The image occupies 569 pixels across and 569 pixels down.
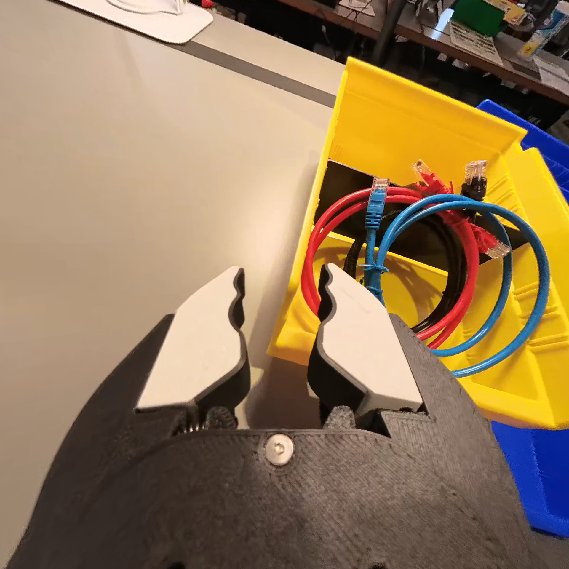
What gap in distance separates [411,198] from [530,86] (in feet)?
5.972

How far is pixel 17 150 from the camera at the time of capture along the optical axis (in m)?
0.229

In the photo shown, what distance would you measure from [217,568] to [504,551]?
46 millimetres

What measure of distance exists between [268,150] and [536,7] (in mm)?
3780

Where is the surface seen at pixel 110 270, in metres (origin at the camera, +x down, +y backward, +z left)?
(-0.011, -0.198, 0.144)

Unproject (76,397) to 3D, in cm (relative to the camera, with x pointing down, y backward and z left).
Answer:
(7.4, -15.5, 13.5)

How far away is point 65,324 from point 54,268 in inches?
1.97

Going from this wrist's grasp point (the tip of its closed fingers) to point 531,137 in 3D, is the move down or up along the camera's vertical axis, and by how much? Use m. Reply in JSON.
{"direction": "up", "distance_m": 0.245}

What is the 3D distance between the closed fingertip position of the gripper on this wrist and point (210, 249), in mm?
112

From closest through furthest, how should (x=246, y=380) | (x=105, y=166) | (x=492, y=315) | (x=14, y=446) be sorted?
(x=246, y=380) < (x=14, y=446) < (x=492, y=315) < (x=105, y=166)

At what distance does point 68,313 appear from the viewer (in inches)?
6.94

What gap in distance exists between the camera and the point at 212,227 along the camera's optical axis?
0.788ft

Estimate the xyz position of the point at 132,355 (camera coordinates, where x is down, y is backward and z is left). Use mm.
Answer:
(22, -75, 48)

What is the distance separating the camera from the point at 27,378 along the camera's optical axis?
6.06 inches

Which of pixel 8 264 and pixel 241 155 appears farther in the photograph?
pixel 241 155

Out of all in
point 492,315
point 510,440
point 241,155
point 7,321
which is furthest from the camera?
point 510,440

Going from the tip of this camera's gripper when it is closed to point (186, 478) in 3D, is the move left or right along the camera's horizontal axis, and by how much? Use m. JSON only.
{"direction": "left", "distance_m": 0.018}

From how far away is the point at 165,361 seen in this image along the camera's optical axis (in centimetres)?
7.3

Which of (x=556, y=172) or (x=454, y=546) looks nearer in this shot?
(x=454, y=546)

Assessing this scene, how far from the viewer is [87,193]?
0.739 feet

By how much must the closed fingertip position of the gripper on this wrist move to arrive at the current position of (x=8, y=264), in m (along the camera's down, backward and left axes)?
(-0.007, -0.038, 0.210)

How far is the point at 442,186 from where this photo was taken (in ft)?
0.607

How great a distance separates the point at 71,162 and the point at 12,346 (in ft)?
0.600

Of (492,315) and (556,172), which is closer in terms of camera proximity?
(492,315)

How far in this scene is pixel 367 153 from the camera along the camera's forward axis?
0.310 meters

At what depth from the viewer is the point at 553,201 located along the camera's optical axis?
20.8 cm

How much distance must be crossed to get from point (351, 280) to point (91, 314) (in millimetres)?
191
